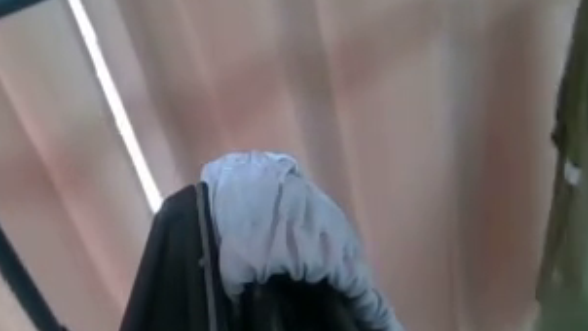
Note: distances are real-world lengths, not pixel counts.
[request] How far do you reckon point <141, 197> is from point <386, 180>? Tell me briefly.
[reply] About 29.9 cm, straight-line.
[request] Point <495, 162> and point <141, 197>: which one is nearer to the camera? Tell me briefly.
[reply] That would be point <141, 197>.
[request] I'd like the distance from the camera to point <36, 125>. Tell me briefly.
[reply] Point <36, 125> sits about 60.9 cm away.
[request] Looking at this photo, what's the depth of point <183, 133>? Tell me briefly.
[reply] Point <183, 133> sits about 66.6 cm away.
[request] What's the depth to point <32, 148>? Tell me briefly.
[reply] 62.1 cm from the camera.
[request] Please give distance of point <106, 90> from point <36, 125>. Tell me briefly.
[reply] Just about 8.0 cm.
